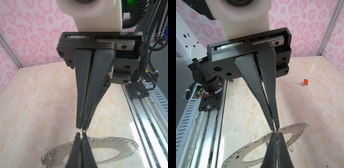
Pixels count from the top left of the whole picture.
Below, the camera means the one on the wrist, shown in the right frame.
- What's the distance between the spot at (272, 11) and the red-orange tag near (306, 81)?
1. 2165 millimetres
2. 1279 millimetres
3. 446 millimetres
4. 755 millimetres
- 3. 446 millimetres
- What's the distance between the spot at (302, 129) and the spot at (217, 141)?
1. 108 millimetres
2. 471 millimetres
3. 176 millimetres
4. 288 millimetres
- 4. 288 millimetres
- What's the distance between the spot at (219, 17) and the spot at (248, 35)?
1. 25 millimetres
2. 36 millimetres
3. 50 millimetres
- 3. 50 millimetres
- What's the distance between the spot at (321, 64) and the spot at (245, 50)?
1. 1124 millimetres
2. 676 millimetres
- 2. 676 millimetres
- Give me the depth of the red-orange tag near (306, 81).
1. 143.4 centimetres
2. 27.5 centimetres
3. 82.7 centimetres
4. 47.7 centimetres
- 4. 47.7 centimetres
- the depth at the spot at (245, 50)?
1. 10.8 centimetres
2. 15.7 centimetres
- 1. 10.8 centimetres
